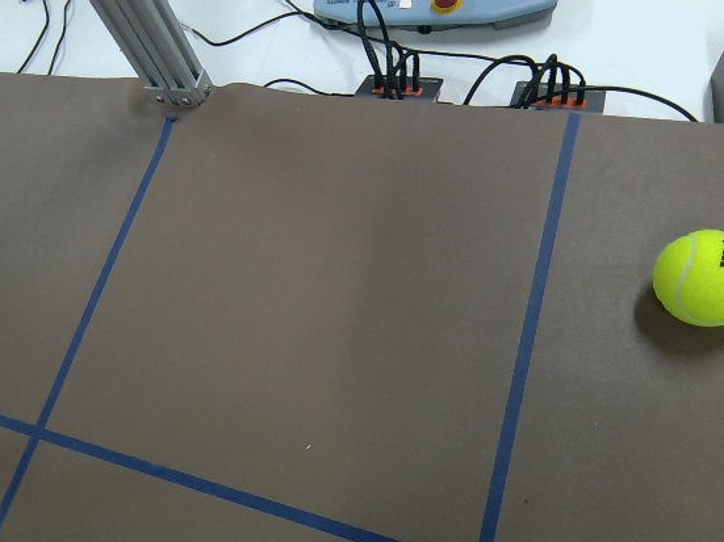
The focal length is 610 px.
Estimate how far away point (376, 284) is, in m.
0.53
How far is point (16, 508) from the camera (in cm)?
52.7
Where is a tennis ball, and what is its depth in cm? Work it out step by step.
Location: (690, 263)
Opposite edges: (688, 235), (688, 322)
Span in the image = 322 - 235 = 87 px
True span: about 6.1 cm
Distance from the camera = focal length * true span / span in the image = 610 * 6.1 / 87 = 42.8 cm
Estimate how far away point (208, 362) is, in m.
0.54
